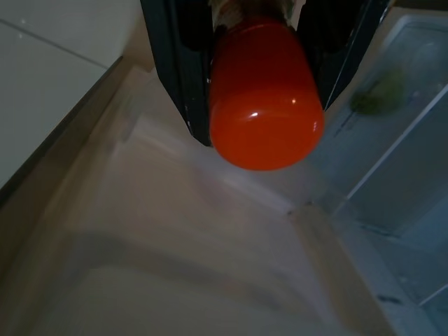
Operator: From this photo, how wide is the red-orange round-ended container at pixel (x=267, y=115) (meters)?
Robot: ~0.025 meters
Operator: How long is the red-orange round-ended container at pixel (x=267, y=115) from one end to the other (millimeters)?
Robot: ~38 millimeters
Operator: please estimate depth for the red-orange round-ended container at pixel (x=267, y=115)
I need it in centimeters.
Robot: ~6.0 centimeters
